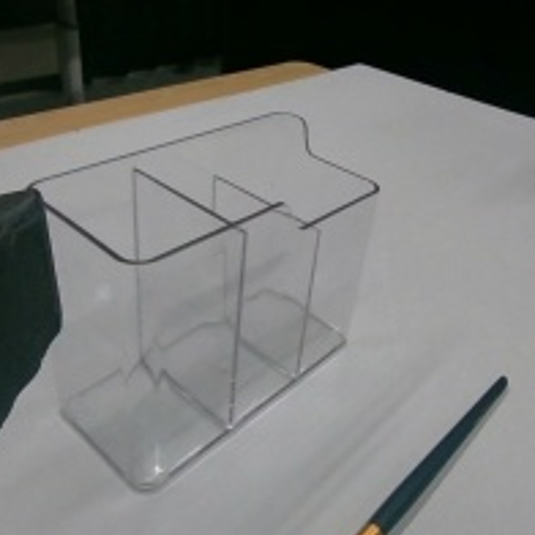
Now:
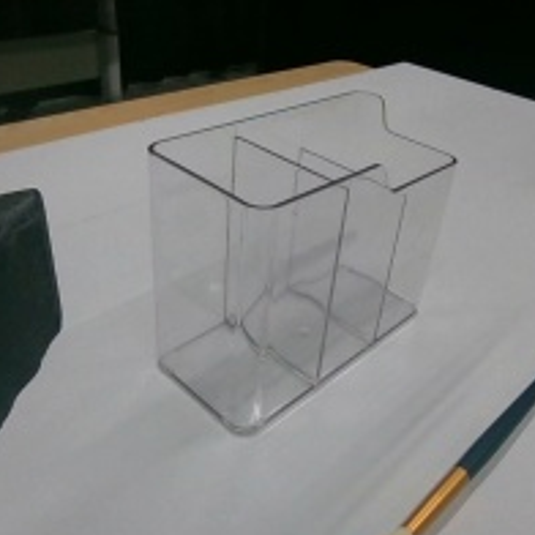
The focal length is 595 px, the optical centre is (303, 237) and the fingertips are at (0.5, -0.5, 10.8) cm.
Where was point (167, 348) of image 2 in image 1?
[72, 392]
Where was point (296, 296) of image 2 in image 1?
[216, 329]
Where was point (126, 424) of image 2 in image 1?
[19, 481]
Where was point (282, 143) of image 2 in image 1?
[191, 172]
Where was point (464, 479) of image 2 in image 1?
out of view
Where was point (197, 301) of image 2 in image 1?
[110, 337]
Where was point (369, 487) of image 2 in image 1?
out of view
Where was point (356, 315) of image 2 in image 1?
[279, 349]
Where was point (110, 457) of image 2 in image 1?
out of view
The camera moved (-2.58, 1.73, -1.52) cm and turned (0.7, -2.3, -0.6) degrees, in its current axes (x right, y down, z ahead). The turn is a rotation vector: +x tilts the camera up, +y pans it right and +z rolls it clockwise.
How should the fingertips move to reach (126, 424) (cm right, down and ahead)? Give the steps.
Match in image 1: (19, 481)
Lens distortion: small
Without the rotation = (19, 481) rotated by (-0.7, 2.3, 0.6) degrees = (44, 482)
Parallax in x = 44 - 126 = -82 px
Pixels from centre = 44 - 303 = -259 px
Depth = (focal length × move right - pixels from centre × move ahead) / parallax = (595 × (-2.58) - (-259) × (-1.52)) / (-82) = (-1535.1 - 393.68) / (-82) = -1928.78 / (-82) = 23.5 cm
Right of the camera = (x - centre x) × depth / focal length = (126 - 303) × 23.5 / 595 = -7.0 cm
Down from the camera = (y - centre y) × depth / focal length = (424 - 237) × 23.5 / 595 = 7.4 cm
Offset = (right, down, depth) - fingertips = (-7.0, 7.4, 23.5) - (0.5, -0.5, 10.8) = (-7.5, 7.9, 12.7) cm
Would closing now pinch that exact spot? no
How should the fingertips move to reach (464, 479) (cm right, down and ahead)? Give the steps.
Match in image 1: out of view, so can't triangulate
Estimated depth ≈ 21.4 cm
Right of the camera = (x - centre x) × depth / focal length = (464 - 303) × 21.4 / 595 = 5.8 cm
Down from the camera = (y - centre y) × depth / focal length = (479 - 237) × 21.4 / 595 = 8.7 cm
Offset = (right, down, depth) - fingertips = (5.8, 8.7, 21.4) - (0.5, -0.5, 10.8) = (5.3, 9.2, 10.6) cm
Would closing now pinch that exact spot? no
